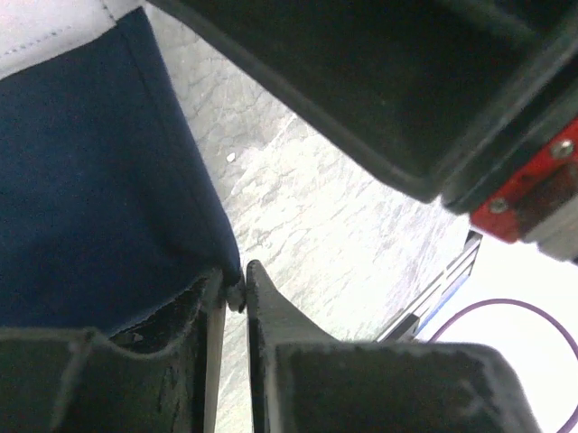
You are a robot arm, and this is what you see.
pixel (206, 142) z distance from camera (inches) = 6
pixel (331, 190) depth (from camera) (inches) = 9
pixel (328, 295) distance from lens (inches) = 11
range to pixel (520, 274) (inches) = 22
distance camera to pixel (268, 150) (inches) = 7
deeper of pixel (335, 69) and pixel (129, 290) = pixel (129, 290)
